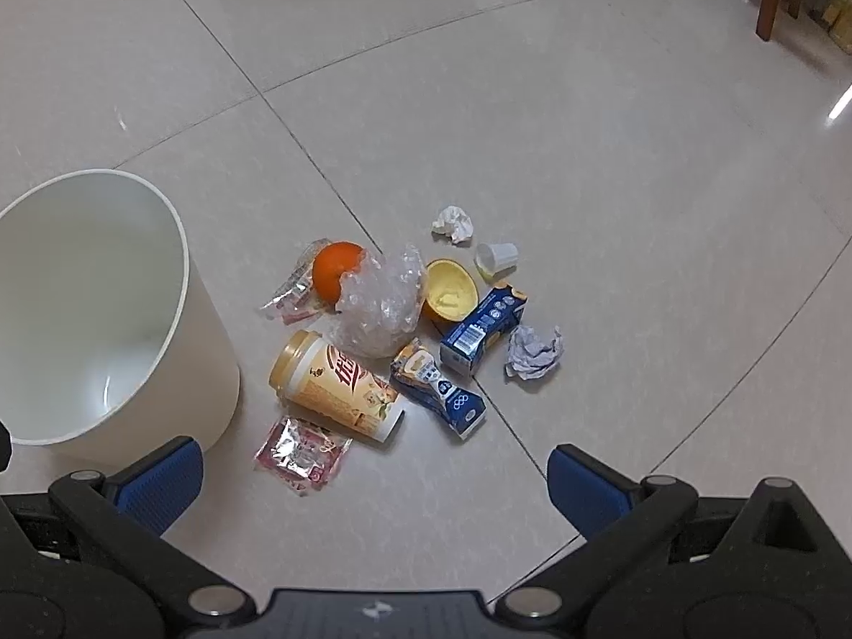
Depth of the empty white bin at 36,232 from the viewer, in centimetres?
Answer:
Its depth is about 42.8 cm.
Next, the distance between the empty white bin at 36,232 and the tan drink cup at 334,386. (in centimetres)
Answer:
33.7 cm or so.
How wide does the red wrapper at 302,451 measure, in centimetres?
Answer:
Approximately 8.5 cm.
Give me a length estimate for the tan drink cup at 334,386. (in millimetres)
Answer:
close to 141 mm
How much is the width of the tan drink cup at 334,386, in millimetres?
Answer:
Around 67 mm, I'd say.
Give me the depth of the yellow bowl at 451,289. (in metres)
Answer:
I'd say 0.625 m.
